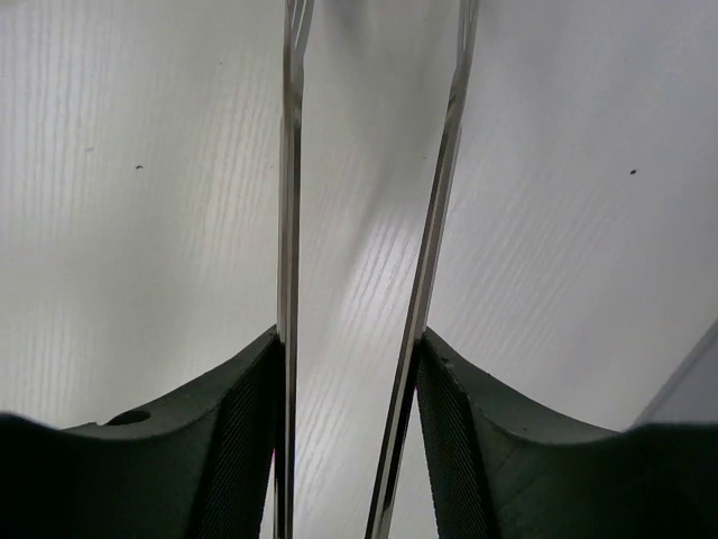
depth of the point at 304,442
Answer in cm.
About 27.5 cm
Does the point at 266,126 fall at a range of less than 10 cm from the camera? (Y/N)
N
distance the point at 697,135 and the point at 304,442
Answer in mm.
About 262 mm
